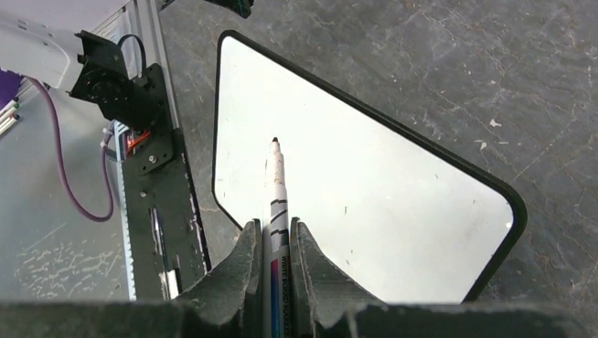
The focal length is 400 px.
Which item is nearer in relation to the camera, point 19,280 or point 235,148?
point 235,148

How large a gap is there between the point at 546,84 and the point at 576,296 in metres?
0.20

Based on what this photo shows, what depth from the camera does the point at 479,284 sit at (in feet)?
0.79

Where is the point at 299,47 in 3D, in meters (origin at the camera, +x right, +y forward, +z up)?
(0.000, 0.542, 0.164)

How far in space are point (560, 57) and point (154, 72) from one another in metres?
0.56

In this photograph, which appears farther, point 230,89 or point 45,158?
point 45,158

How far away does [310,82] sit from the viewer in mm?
300

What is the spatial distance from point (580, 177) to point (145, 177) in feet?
1.71

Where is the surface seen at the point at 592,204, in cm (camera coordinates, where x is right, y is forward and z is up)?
(24.4, 33.6, -3.0)

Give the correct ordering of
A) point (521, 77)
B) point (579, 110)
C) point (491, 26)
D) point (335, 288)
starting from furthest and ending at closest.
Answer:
1. point (491, 26)
2. point (521, 77)
3. point (579, 110)
4. point (335, 288)

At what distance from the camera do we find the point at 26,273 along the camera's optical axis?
24.45 inches

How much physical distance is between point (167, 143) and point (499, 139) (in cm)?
42.8

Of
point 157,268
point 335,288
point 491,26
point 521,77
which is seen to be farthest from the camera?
point 157,268

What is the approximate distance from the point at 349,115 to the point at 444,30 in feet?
0.81

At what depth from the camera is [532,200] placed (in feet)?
1.17

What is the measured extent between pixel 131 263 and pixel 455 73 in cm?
47.2

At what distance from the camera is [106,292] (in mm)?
531

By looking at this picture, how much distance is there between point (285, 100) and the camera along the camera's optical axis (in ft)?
1.07

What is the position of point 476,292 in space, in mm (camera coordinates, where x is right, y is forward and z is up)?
(109, 243, -76)

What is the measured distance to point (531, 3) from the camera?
0.42 meters

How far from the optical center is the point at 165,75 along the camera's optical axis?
0.65 metres

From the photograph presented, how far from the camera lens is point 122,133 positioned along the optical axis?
641 mm

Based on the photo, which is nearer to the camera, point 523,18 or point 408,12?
point 523,18
